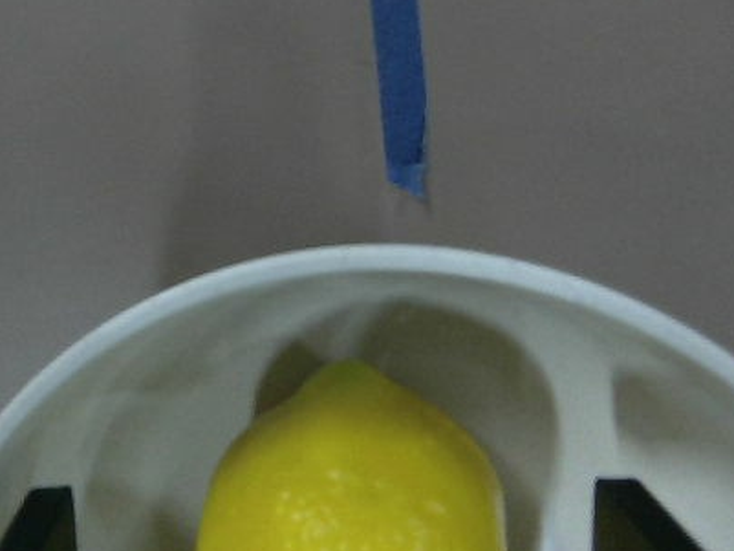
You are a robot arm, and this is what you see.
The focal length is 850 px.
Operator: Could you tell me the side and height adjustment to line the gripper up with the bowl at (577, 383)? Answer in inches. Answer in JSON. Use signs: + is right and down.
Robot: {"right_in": 2.2, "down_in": -0.5}
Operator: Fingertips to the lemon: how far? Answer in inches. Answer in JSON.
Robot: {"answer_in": 1.0}
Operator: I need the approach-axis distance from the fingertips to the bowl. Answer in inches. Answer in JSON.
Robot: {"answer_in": 1.1}
